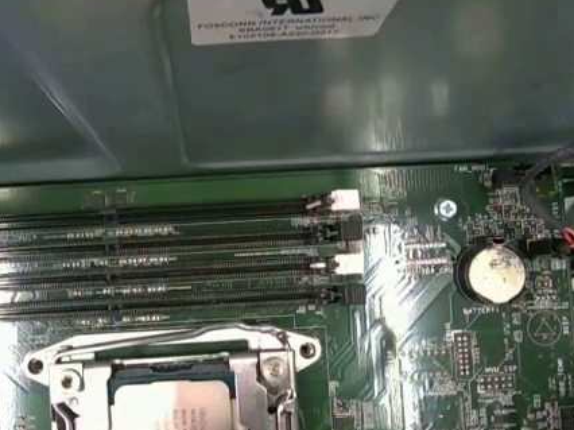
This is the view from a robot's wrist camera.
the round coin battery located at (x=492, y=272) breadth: 2.4 cm
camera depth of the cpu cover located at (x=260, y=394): 17.8 cm
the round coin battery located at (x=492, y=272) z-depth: 18.2 cm
